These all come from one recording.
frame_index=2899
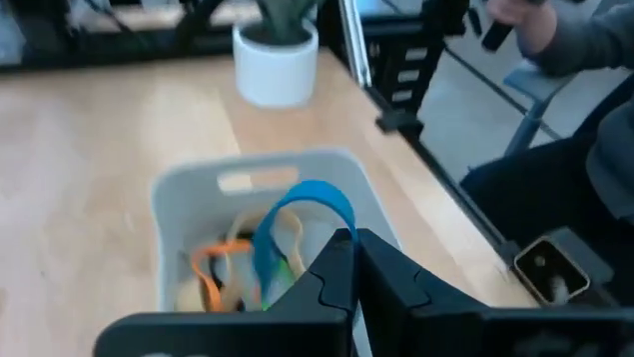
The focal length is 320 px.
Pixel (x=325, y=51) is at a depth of 499 mm.
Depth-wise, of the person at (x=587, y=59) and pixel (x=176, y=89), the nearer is pixel (x=176, y=89).
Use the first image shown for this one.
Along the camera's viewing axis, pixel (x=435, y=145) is 1625 mm out.
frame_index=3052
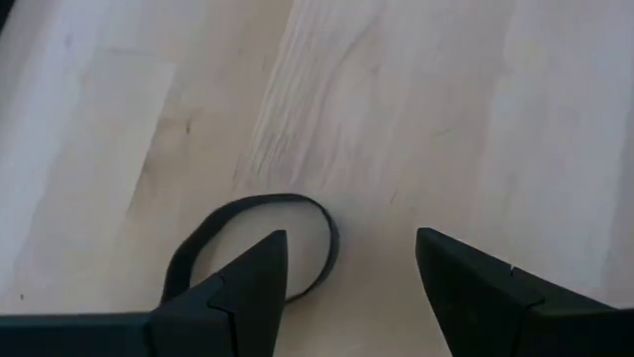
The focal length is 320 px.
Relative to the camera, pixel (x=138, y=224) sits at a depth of 143 mm.
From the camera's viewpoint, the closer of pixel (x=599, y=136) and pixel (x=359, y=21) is pixel (x=599, y=136).
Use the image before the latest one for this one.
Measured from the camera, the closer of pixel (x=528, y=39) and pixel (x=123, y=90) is pixel (x=123, y=90).
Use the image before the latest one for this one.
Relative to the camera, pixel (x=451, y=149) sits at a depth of 1614 mm.
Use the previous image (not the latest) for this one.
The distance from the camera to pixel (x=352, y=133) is 374 mm.
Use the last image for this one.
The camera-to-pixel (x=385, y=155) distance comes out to 131 mm.
